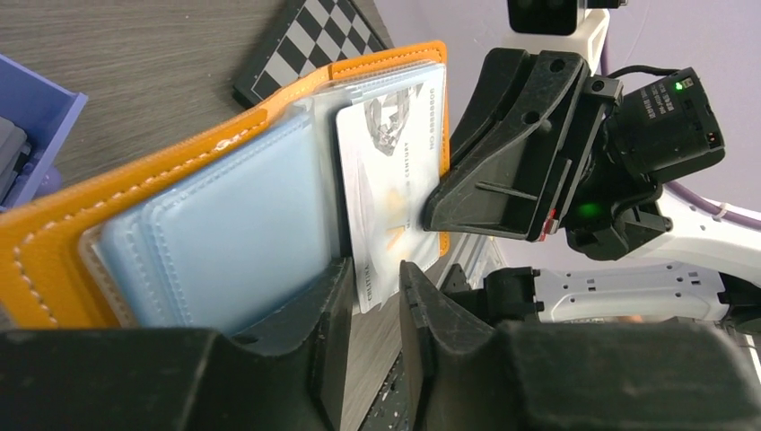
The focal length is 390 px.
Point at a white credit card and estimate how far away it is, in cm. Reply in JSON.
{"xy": [389, 126], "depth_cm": 13.6}
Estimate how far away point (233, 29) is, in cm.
41.0
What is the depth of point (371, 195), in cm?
14.0
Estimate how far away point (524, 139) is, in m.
0.21
